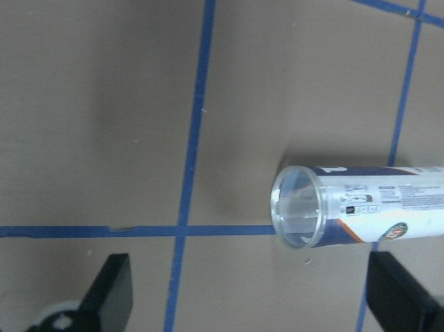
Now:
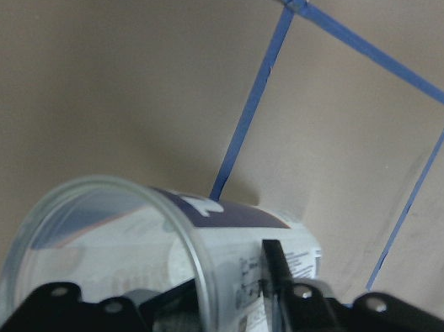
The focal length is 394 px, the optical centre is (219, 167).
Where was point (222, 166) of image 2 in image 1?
[395, 124]
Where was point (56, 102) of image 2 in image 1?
[311, 99]
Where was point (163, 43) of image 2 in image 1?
[355, 56]
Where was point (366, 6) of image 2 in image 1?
out of view
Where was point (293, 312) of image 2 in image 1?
on the gripper
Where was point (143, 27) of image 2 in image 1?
[346, 50]
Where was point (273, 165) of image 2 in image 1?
[424, 119]
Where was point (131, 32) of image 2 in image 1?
[341, 54]
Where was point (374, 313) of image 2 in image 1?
on the gripper
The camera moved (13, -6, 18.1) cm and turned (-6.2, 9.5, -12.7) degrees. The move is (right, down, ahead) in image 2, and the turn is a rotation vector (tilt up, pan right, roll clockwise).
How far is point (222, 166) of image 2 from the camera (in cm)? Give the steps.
In image 1: (395, 124)
Lens distortion: small
Without the rotation = (395, 124) rotated by (6.2, -9.5, 12.7) degrees = (333, 116)
Parallax in x = 333 - 222 = 111 px
Pixels from centre = 333 - 219 = 114 px
Depth = (focal length * move right - pixels from centre * move ahead) / parallax = (394 * 13 - 114 * 18.1) / 111 = (5122 - 2063.4) / 111 = 3058.6 / 111 = 27.6 cm
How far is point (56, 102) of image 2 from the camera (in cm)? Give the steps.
In image 1: (311, 99)
Lens distortion: small
Without the rotation = (311, 99) rotated by (6.2, -9.5, 12.7) degrees = (263, 72)
Parallax in x = 263 - 56 = 207 px
Pixels from centre = 263 - 219 = 44 px
Depth = (focal length * move right - pixels from centre * move ahead) / parallax = (394 * 13 - 44 * 18.1) / 207 = (5122 - 796.4) / 207 = 4325.6 / 207 = 20.9 cm
